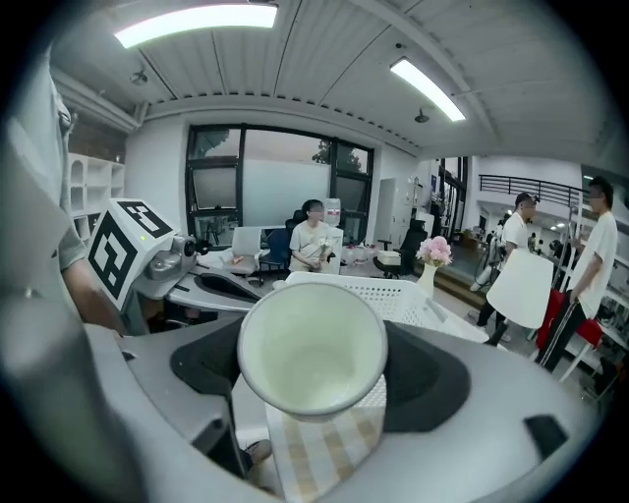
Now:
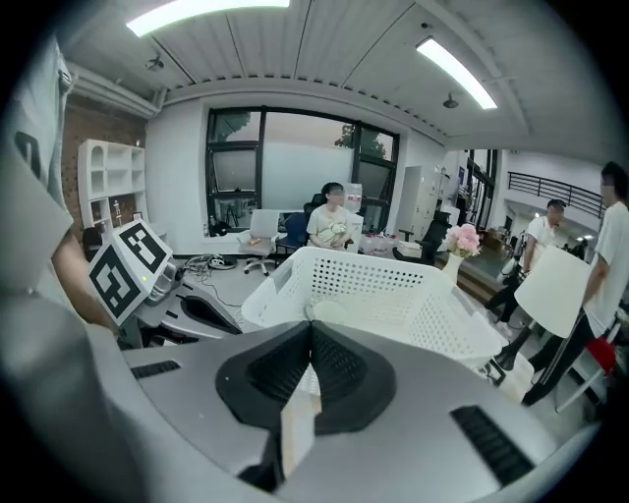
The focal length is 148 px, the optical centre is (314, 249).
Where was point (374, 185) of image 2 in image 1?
[352, 198]
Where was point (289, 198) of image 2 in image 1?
[270, 215]
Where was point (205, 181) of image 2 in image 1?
[185, 198]
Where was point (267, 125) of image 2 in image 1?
[247, 142]
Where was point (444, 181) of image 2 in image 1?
[417, 190]
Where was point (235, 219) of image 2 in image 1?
[215, 236]
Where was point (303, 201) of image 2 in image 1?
[284, 218]
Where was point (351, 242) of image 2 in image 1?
[333, 255]
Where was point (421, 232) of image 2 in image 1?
[398, 240]
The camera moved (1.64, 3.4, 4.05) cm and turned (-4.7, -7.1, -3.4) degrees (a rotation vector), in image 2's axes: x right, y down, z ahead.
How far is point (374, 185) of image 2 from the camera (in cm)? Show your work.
Same point in image 1: (352, 198)
Lens distortion: too large to triangulate
Depth by eye ≈ 276.1 cm
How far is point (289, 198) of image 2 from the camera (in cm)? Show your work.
Same point in image 1: (270, 215)
Lens distortion: small
With the camera's turn undone = (270, 215) rotated by (4.7, 7.1, 3.4) degrees = (291, 201)
Parallax in y = 201 - 198 = 3 px, too small to triangulate
Depth by eye ≈ 252.5 cm
